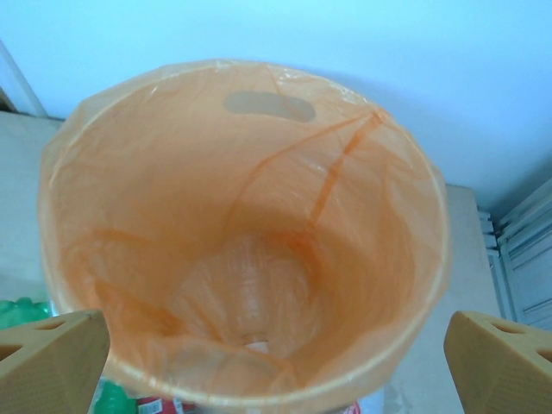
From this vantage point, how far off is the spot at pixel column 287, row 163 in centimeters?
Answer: approx. 38.0 centimeters
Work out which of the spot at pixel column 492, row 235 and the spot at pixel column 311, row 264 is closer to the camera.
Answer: the spot at pixel column 311, row 264
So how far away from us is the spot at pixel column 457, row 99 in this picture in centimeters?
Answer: approx. 49.8 centimeters
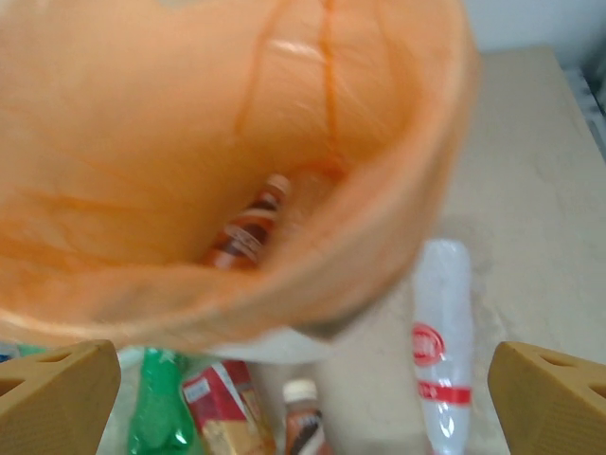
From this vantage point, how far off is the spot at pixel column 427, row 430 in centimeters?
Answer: approx. 32.6 centimeters
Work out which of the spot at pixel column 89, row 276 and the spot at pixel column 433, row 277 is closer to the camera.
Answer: the spot at pixel column 89, row 276
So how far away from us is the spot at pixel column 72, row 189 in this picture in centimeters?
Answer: approx. 26.9 centimeters
